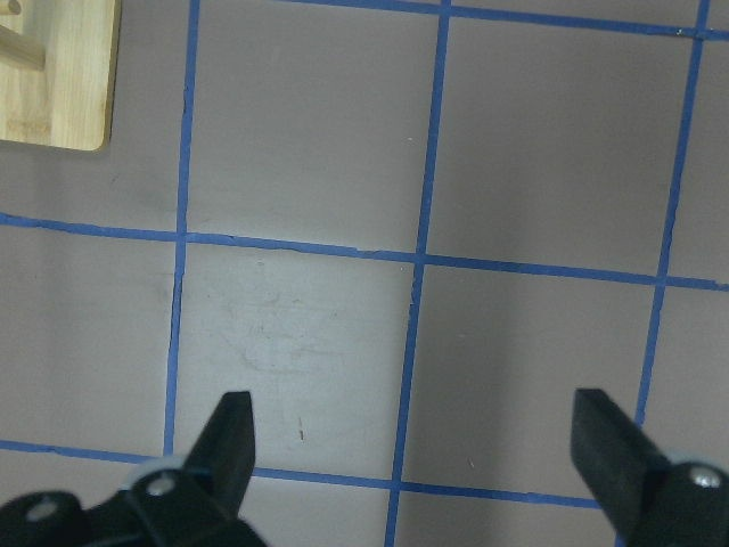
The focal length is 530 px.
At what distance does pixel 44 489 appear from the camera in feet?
1.842

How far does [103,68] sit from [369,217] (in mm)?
289

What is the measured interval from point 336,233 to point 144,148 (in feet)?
0.674

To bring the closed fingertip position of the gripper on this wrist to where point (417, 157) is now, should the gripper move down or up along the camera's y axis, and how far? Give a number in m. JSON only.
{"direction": "up", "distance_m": 0.149}

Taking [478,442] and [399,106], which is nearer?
[399,106]

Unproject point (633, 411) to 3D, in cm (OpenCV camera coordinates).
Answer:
(26.4, 14.3, 54.0)

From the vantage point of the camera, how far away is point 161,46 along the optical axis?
510 millimetres

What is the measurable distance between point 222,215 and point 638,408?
1.511ft

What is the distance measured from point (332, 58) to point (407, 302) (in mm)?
246

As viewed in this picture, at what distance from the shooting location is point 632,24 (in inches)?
19.69

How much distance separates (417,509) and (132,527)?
51.5cm

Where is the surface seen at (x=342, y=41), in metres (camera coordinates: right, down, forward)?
(-0.030, -0.219, 0.507)

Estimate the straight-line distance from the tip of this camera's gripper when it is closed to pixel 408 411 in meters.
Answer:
0.400

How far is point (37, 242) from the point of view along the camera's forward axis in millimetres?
533

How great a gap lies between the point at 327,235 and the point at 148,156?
19.1 cm

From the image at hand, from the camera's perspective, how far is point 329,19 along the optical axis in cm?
50.5

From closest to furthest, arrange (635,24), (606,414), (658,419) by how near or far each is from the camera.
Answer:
(606,414), (635,24), (658,419)

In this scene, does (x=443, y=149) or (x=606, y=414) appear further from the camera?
(x=443, y=149)

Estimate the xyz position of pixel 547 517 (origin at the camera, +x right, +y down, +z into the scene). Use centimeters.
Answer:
(18.1, 25.7, 55.3)

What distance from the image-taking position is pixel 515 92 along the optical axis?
509mm

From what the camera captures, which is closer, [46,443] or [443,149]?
[443,149]

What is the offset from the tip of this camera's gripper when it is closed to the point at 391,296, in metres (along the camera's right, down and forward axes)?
(0.006, -0.013, 0.372)

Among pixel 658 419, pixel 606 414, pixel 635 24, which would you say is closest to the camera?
pixel 606 414

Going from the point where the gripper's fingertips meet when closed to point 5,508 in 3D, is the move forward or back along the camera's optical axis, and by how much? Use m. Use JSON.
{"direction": "back", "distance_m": 0.066}

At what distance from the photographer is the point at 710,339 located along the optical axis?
53.0 cm

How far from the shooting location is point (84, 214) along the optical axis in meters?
0.529

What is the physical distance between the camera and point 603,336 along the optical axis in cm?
53.2
